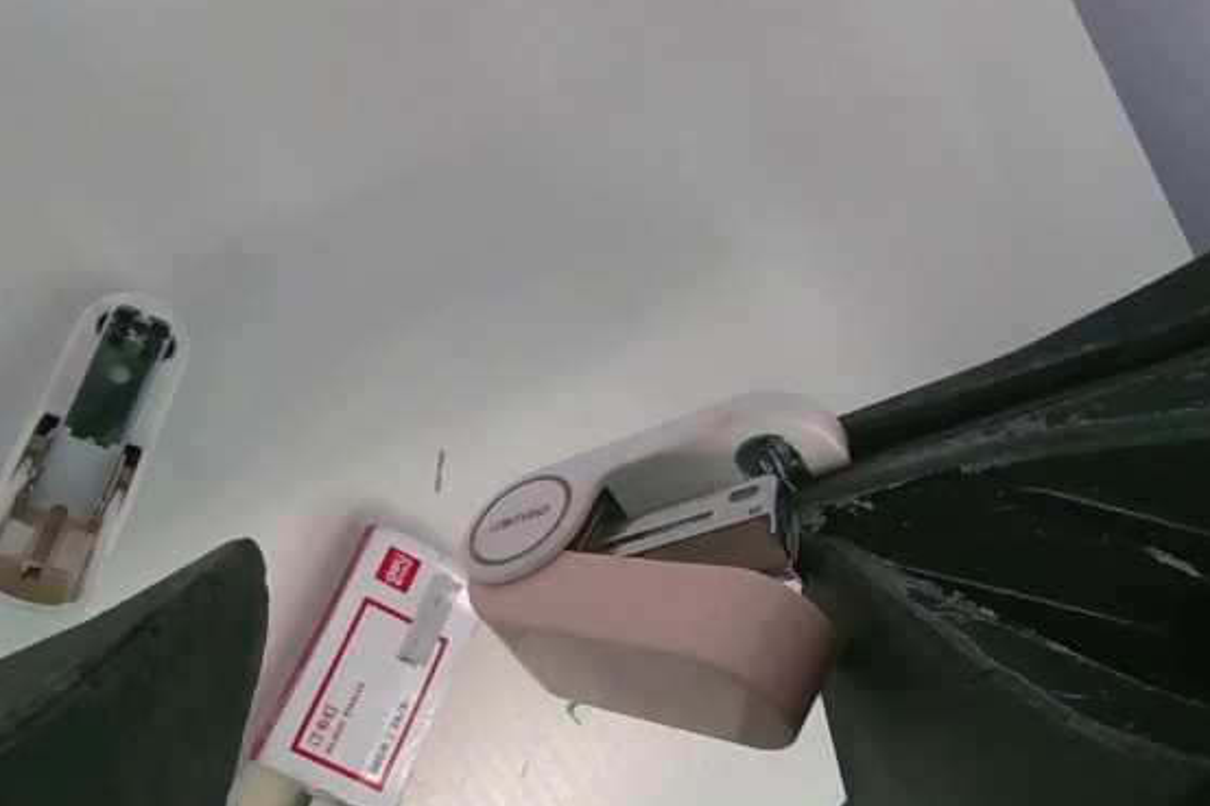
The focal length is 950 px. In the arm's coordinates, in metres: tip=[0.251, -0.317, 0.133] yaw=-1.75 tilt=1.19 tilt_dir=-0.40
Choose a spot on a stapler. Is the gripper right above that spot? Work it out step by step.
Stapler: at (632, 544)
Spot straight below the gripper: (526, 564)
Offset right in the picture ~ 0.014 m
Offset up in the picture ~ 0.002 m
Picture right, in the arm's axes = (cos(yaw), sin(yaw)) = (cos(-1.75), sin(-1.75)) = (-0.178, -0.984)
Picture up, in the arm's axes = (-sin(yaw), cos(yaw)) = (0.984, -0.178)
Move = offset right * picture right + offset up * picture up = 0.014 * (-0.178, -0.984) + 0.002 * (0.984, -0.178) = (-0.001, -0.014) m
New position = tip + move = (0.251, -0.317) + (-0.001, -0.014) = (0.250, -0.331) m
Distance to move = sqrt((-0.001)**2 + (-0.014)**2) = 0.014 m
Lined up (within 0.02 m)? 0.014 < 0.02, so yes
